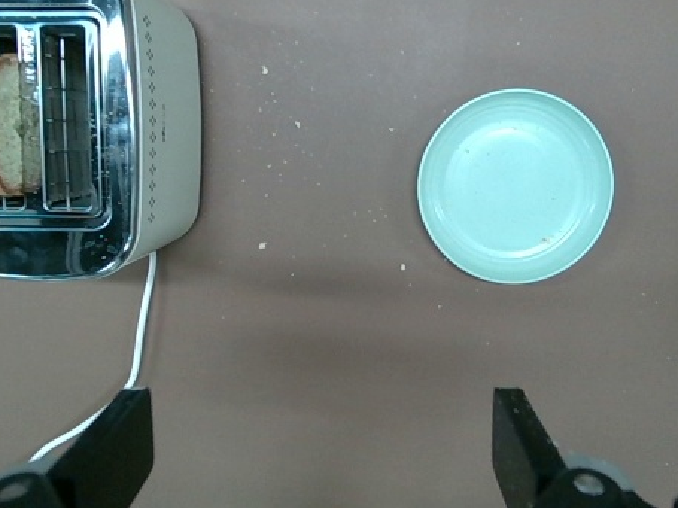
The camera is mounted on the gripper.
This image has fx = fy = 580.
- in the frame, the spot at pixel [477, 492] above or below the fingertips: below
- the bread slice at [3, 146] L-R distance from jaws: left by 9.5 inches
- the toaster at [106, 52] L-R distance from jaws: left by 7.0 inches
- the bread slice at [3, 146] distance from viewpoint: 15.9 inches
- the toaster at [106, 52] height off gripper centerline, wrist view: up by 5.3 inches
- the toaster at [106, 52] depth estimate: 16.6 inches
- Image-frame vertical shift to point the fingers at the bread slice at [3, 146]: up
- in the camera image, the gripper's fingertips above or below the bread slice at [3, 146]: below
